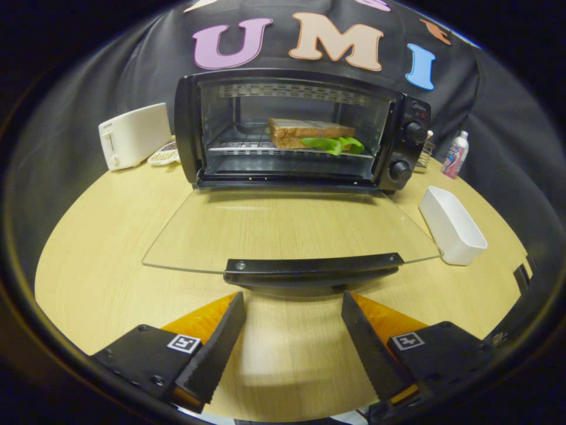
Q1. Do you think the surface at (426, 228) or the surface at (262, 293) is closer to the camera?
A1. surface at (262, 293)

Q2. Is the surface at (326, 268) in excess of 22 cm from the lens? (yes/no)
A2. no

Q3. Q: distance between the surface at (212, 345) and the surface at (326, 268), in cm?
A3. 9.3

